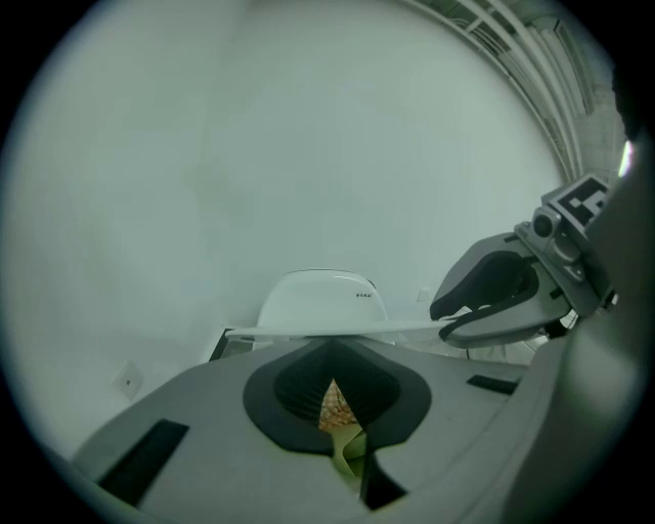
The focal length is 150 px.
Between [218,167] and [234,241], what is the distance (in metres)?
0.304

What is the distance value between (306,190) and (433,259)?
666 millimetres

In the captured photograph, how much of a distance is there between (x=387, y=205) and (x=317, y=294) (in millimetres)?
452

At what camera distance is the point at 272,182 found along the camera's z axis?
52.3cm

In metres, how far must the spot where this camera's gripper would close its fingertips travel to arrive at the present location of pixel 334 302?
0.310

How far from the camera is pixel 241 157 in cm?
47.2

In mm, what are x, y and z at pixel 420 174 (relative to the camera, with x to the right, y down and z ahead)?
(390, -372, 551)

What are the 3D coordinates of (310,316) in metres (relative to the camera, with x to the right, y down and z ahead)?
(-0.050, 0.154, 0.415)

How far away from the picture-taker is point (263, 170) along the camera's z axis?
0.502 meters

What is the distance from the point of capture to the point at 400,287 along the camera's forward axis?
28.29 inches

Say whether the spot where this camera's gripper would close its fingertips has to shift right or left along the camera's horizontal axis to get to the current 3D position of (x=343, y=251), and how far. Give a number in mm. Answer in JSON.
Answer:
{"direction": "right", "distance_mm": 54}

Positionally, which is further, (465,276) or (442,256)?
(442,256)

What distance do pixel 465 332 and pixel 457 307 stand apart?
3.4 centimetres

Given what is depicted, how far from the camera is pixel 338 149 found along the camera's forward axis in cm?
50.4

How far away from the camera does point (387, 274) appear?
0.687 meters

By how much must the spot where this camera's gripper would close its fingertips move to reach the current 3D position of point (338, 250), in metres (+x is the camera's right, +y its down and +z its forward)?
(0.032, -0.100, 0.523)

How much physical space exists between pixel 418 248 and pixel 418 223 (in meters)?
0.114

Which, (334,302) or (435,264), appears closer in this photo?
(334,302)

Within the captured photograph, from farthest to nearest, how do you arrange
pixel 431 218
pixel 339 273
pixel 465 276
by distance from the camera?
pixel 431 218
pixel 339 273
pixel 465 276

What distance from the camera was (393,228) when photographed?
2.028ft

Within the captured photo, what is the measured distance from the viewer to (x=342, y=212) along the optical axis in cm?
58.4

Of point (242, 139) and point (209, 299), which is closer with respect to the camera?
point (242, 139)

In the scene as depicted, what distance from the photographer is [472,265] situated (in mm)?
105

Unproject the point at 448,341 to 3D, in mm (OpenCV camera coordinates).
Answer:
(83, 55, 84)

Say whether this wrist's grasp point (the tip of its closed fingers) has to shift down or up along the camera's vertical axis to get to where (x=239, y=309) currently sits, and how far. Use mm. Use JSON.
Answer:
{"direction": "down", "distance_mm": 189}

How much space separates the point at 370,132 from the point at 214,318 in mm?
1085

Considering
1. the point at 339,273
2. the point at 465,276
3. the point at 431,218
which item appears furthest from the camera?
the point at 431,218
